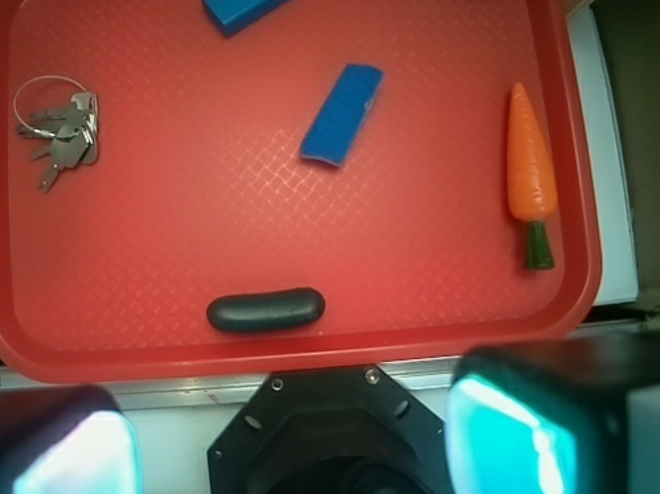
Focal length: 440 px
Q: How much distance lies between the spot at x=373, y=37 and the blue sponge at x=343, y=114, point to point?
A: 2.7in
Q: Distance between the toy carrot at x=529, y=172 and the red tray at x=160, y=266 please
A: 9.8in
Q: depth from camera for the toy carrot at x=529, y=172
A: 11.3in
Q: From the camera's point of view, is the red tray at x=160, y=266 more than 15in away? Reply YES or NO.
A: NO
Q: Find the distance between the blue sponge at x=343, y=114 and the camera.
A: 11.3in
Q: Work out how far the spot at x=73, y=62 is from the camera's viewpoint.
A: 11.4in
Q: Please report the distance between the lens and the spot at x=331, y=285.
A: 11.4in
